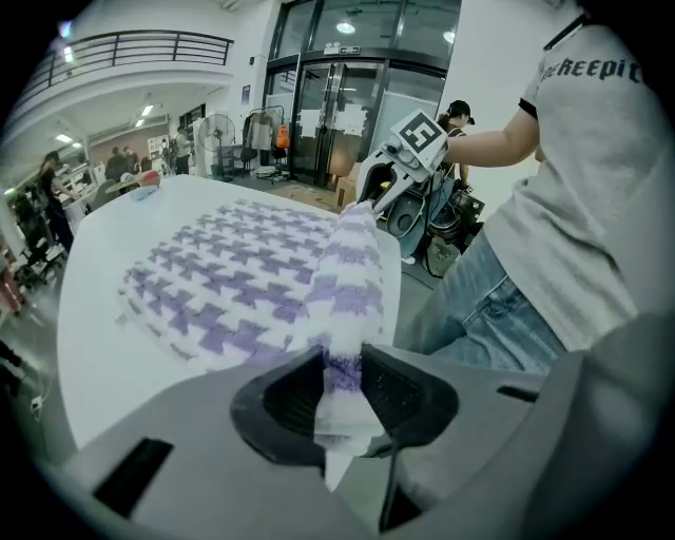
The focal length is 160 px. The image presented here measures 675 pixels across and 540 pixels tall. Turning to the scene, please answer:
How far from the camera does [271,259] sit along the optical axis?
0.23 metres

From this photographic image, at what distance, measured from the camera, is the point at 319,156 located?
419.1 cm

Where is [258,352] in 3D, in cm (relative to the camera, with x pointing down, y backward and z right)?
(8.3, -13.8, -8.1)

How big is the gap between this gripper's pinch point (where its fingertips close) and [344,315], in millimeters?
21

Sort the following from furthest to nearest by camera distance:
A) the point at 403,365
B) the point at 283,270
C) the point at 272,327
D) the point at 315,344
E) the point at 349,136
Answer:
the point at 349,136 → the point at 283,270 → the point at 272,327 → the point at 315,344 → the point at 403,365

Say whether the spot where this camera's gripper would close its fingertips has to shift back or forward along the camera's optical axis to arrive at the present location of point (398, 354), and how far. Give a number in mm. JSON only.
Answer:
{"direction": "back", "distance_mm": 36}

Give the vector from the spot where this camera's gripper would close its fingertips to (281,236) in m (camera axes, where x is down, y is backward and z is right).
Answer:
(-0.113, -0.168, -0.117)

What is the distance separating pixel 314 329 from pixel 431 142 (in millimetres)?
297

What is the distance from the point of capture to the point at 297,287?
201mm

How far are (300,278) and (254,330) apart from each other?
8.9 centimetres

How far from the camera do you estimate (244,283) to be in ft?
0.61

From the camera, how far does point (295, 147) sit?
426.2 centimetres

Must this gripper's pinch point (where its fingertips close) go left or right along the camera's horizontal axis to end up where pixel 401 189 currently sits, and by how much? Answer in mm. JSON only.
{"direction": "right", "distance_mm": 98}

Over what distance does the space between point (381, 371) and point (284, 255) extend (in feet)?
0.70

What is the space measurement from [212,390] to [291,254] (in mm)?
219

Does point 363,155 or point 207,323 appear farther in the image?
point 363,155

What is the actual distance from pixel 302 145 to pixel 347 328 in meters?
5.76

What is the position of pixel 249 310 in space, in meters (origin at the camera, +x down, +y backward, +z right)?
(0.046, -0.162, -0.102)

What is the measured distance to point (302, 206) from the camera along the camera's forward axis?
0.40 m

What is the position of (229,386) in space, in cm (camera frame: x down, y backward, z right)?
(4.6, -4.7, -4.4)

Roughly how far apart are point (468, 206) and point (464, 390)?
3.04 meters

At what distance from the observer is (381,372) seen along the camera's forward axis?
0.07m

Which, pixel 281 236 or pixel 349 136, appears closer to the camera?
pixel 281 236

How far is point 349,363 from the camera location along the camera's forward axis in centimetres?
9.6

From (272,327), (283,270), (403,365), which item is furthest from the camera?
(283,270)

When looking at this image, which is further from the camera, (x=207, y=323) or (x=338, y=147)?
(x=338, y=147)

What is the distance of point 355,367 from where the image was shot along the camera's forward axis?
9.5 centimetres
